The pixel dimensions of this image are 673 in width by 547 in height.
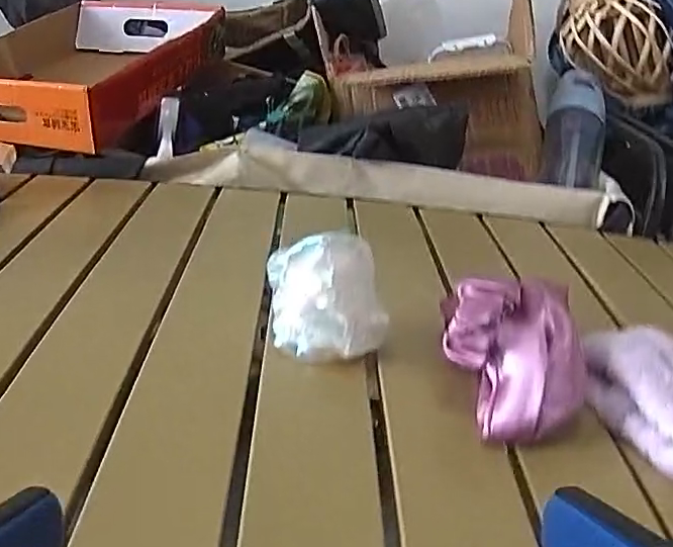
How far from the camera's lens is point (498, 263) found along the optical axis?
581 millimetres

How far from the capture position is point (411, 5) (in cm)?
105.1

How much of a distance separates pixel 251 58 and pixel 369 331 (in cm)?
75.7

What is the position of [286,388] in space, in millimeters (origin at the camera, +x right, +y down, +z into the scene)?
(-25, 57, 372)

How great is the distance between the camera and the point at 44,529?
0.121 m

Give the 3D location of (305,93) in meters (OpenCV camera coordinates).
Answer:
(-0.035, -0.210, 0.867)

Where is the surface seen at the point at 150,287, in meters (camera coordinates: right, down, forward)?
(-0.117, 0.008, 0.467)

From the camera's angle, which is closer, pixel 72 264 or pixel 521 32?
pixel 72 264

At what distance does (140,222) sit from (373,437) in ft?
1.050

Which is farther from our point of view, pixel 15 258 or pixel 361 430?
pixel 15 258

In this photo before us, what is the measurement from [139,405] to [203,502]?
0.076 metres

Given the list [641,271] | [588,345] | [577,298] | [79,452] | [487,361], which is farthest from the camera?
[641,271]

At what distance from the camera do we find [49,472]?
28.4 centimetres

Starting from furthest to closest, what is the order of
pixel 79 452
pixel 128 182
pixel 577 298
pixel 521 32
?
pixel 521 32, pixel 128 182, pixel 577 298, pixel 79 452

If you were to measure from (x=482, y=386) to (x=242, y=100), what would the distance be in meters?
0.540

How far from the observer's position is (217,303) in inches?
17.93

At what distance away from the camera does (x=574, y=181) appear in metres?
0.802

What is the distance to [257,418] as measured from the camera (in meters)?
0.342

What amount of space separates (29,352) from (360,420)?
0.592ft

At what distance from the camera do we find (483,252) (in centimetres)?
60.5

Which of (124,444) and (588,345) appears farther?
(588,345)

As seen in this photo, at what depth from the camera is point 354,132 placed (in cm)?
72.5

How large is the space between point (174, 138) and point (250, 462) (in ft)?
1.883
